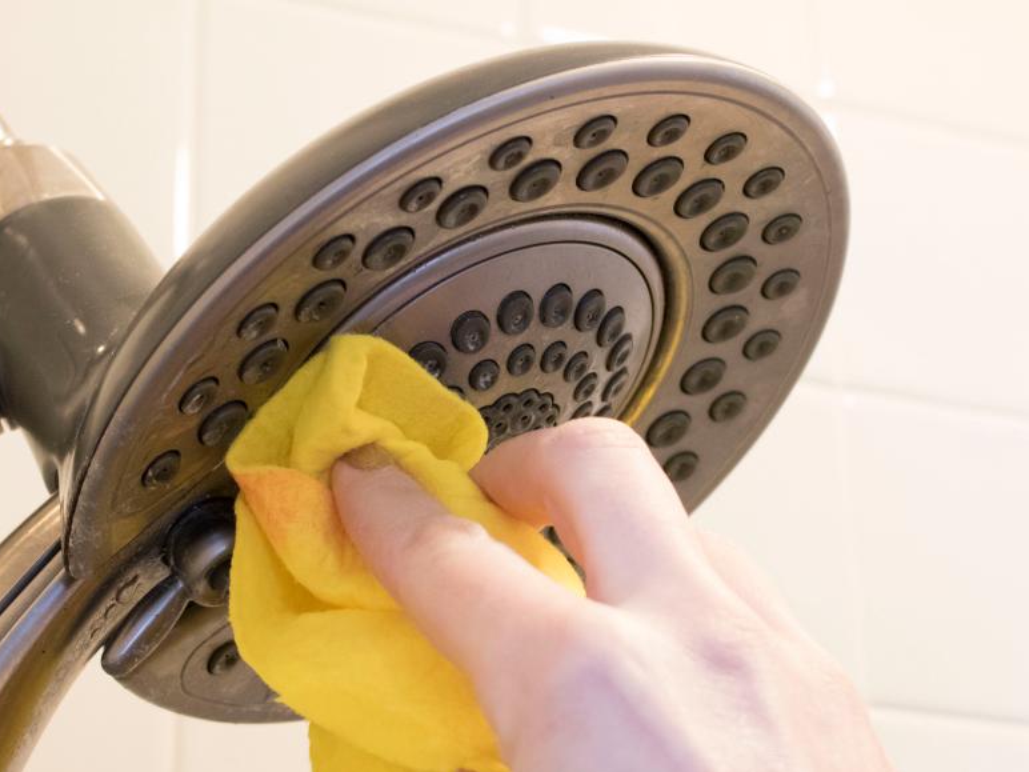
[INFO] the showerhead face plate @ (489, 284) observed depth: 55.2 cm
[INFO] nearer the camera, the spot at pixel (264, 267) or the spot at pixel (792, 290): the spot at pixel (264, 267)
[INFO] depth to the spot at pixel (52, 342): 57.7 cm
[INFO] measured depth of the spot at pixel (428, 171): 50.7 cm
